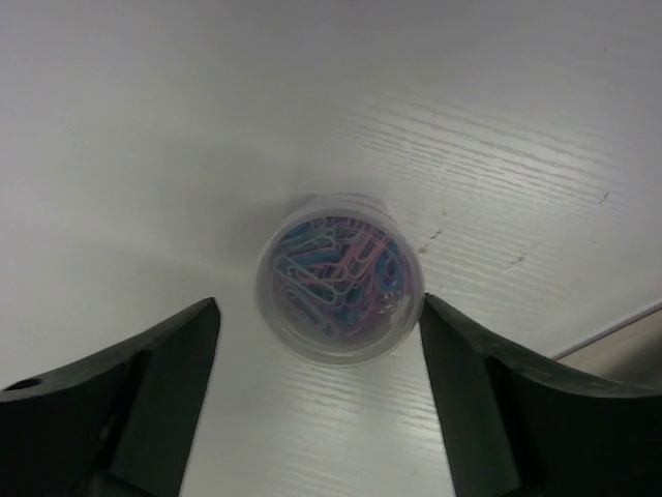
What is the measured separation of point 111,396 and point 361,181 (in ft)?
0.46

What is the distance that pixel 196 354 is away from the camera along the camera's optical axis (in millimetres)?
122

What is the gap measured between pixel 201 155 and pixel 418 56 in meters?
0.11

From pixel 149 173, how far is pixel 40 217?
59mm

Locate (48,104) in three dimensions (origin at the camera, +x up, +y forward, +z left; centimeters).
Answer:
(6.9, 18.8, 13.3)

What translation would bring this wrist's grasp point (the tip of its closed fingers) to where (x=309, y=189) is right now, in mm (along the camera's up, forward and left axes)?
(48, 42, 6)

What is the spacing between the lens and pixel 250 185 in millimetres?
191

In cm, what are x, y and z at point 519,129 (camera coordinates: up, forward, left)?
(5.5, 18.4, -8.5)

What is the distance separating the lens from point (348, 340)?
0.15m

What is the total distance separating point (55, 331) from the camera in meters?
0.21

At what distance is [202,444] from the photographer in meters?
0.21

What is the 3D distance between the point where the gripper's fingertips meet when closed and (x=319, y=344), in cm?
1.5

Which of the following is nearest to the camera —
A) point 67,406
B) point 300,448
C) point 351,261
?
point 67,406

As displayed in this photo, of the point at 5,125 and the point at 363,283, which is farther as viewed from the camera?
the point at 5,125

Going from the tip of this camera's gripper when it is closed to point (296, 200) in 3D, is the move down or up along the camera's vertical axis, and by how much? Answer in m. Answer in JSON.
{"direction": "up", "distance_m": 0.043}

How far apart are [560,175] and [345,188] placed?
0.324 feet

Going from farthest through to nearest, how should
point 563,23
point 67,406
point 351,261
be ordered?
point 563,23
point 351,261
point 67,406

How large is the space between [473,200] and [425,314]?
7.6 centimetres

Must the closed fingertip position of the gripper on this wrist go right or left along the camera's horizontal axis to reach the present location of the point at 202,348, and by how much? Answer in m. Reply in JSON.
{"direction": "left", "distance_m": 0.036}

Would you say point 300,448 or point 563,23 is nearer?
point 563,23

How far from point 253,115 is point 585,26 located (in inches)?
5.95

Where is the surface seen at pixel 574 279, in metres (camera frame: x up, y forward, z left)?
(-0.013, 0.193, -0.115)

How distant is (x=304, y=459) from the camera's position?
213 millimetres

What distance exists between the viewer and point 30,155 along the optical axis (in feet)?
0.63

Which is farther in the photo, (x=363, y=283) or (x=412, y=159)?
(x=412, y=159)

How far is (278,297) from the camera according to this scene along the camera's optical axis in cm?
15.1

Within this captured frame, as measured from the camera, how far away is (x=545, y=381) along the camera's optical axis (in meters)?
0.07
